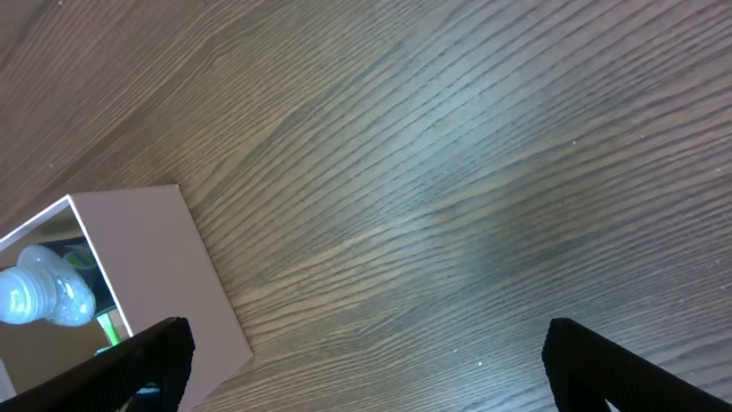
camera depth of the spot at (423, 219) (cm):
29.4
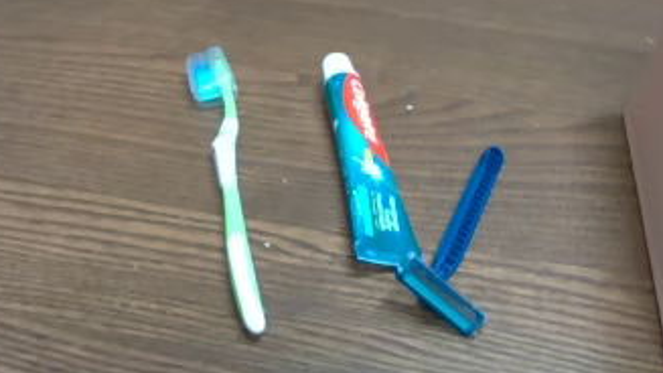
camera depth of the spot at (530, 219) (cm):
31.6
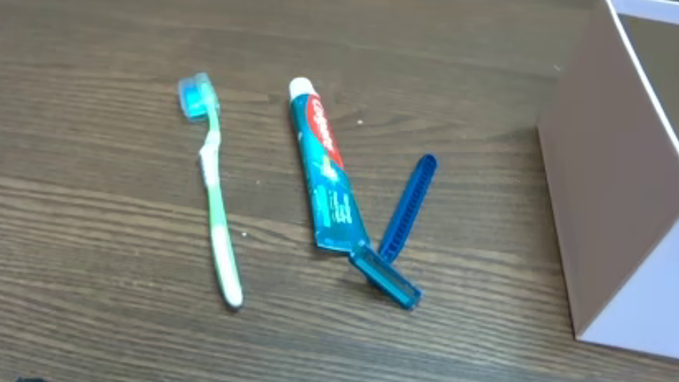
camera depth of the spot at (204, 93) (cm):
36.9
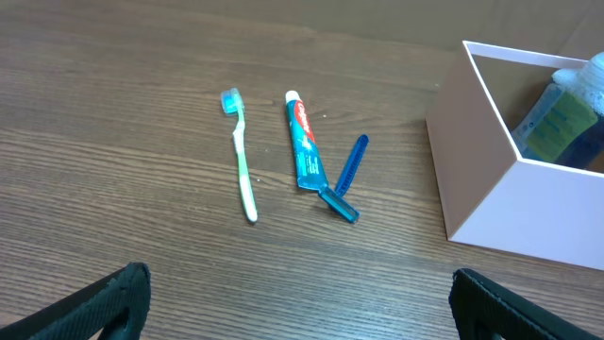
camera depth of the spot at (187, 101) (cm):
36.7
